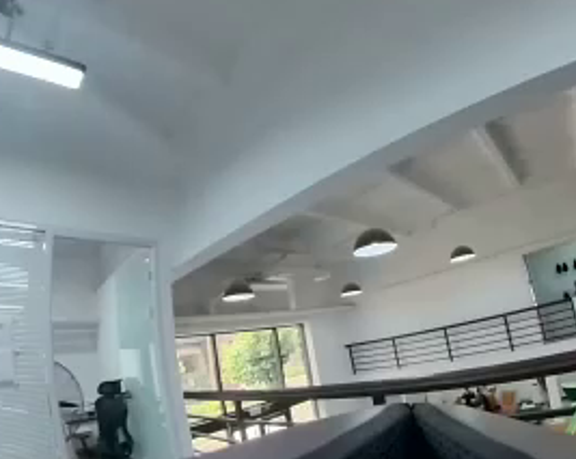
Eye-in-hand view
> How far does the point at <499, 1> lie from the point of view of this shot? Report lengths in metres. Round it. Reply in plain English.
The distance from the camera to the point at <499, 1> is 1.24 m.
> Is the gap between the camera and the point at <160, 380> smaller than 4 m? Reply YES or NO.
YES
